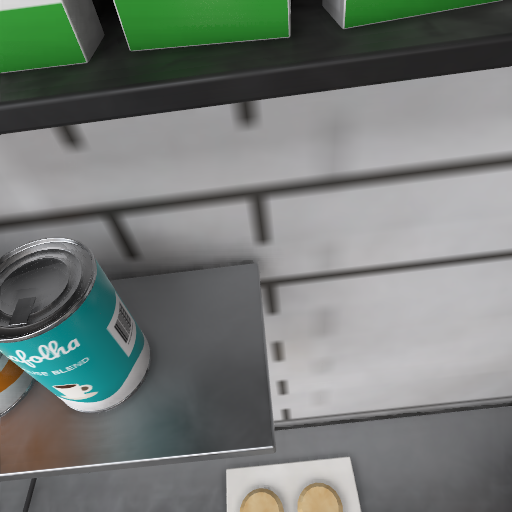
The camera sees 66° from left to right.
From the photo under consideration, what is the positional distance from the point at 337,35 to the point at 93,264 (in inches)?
9.55

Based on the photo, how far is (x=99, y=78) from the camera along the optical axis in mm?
179

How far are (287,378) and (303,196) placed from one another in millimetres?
481

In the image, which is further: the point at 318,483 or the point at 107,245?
the point at 318,483

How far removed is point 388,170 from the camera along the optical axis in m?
0.417

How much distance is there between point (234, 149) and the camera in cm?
38.5

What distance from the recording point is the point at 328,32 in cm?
18.6

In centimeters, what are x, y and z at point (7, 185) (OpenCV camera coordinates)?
(-25.2, -7.2, 39.8)

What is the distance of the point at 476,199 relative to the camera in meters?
0.458

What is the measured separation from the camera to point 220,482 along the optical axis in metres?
0.938

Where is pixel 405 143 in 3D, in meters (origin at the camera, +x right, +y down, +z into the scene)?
(0.150, -0.113, 0.393)

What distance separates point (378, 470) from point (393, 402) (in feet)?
0.520

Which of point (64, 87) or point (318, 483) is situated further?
point (318, 483)

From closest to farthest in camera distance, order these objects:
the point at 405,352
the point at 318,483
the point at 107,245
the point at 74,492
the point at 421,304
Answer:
the point at 107,245 < the point at 421,304 < the point at 405,352 < the point at 318,483 < the point at 74,492

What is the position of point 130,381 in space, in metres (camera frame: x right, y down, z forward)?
(-0.124, 0.124, 0.387)

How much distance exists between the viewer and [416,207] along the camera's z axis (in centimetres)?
46.1

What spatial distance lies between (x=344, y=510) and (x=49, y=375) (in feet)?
2.629

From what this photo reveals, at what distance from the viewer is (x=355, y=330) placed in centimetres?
67.0

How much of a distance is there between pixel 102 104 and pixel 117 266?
35.6 centimetres

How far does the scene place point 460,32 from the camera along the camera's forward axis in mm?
171

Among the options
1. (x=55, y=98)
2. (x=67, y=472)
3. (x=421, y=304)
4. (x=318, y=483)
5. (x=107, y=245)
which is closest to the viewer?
(x=55, y=98)

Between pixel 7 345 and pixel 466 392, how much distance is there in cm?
97.0

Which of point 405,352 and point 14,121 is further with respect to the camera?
point 405,352
